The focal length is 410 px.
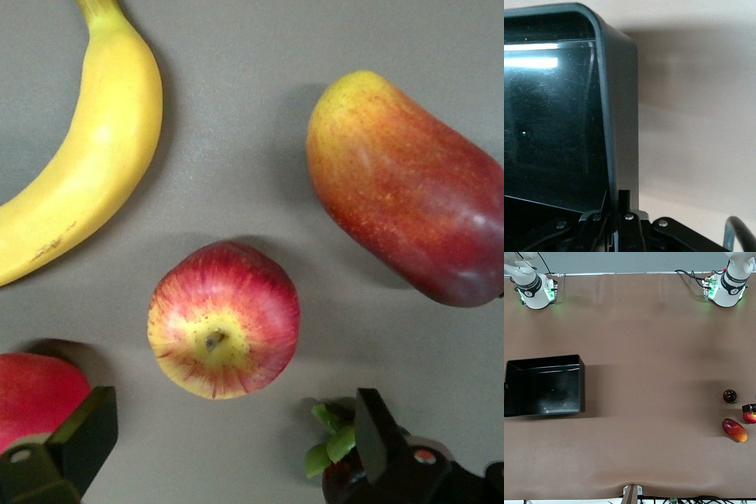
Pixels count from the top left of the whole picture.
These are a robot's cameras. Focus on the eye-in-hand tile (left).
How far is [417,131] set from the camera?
16.2 centimetres

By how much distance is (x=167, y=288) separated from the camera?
0.576ft

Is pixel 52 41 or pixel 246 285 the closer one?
pixel 246 285

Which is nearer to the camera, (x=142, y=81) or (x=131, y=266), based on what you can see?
(x=142, y=81)

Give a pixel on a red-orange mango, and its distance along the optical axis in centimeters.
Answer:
(414,189), 16.0 centimeters

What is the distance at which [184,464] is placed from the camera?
0.262m

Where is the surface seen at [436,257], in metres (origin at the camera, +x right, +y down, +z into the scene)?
(0.077, 0.002, 0.167)

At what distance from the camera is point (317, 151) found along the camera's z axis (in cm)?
17.8

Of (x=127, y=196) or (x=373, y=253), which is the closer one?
(x=373, y=253)

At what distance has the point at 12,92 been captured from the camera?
0.220m

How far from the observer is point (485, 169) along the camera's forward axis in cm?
16.3

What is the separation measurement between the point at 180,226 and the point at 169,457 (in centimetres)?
15.1

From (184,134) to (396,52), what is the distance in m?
0.115

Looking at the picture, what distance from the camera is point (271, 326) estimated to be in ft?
0.557

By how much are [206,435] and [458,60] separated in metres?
0.255

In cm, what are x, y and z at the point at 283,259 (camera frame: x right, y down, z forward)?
(1.7, 0.4, 22.8)

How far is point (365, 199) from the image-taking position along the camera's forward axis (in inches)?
6.60

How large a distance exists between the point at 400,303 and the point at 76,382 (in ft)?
0.605
